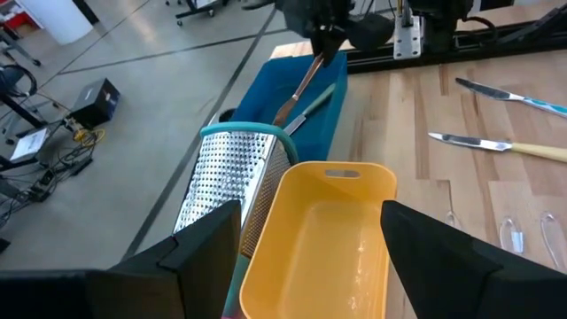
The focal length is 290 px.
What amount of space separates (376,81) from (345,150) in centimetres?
18.8

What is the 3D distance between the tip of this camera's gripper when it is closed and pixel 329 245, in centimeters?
29.0

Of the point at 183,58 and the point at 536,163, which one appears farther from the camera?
the point at 183,58

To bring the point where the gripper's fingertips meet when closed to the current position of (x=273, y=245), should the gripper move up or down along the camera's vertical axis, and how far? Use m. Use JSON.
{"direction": "down", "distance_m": 0.082}

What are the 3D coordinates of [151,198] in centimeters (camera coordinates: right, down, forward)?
(-86.7, 23.7, 183.4)

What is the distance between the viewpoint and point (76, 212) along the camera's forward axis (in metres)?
1.99

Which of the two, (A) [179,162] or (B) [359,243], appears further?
(A) [179,162]

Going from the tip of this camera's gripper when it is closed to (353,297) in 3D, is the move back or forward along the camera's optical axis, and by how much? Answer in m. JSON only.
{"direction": "forward", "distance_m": 0.220}

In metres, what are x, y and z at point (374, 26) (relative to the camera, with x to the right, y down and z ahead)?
(0.121, -0.186, 0.390)

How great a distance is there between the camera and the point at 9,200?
90.43 inches

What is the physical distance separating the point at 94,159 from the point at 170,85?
0.96 metres

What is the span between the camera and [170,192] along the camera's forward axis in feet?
5.95

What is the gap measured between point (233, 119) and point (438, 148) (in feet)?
1.14

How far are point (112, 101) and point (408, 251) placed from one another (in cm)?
331.5

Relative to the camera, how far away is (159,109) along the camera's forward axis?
255.8 cm

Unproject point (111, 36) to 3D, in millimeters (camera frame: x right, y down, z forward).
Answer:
(-2739, -1962, 4445)

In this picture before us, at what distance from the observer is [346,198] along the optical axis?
40.5 cm

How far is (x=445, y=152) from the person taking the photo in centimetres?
42.2

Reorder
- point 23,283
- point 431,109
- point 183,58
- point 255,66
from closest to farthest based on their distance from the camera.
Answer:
point 23,283 < point 431,109 < point 255,66 < point 183,58

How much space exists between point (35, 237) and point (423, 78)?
253.2cm

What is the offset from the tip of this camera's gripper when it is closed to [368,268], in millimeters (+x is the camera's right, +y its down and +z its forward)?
(90, 109, 237)

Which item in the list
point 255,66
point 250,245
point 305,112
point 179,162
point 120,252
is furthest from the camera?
point 255,66

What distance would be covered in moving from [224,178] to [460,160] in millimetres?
331

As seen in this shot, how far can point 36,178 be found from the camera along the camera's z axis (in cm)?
238.8

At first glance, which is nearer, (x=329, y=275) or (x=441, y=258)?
(x=441, y=258)

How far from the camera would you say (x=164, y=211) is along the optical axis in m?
1.72

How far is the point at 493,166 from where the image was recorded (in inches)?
15.17
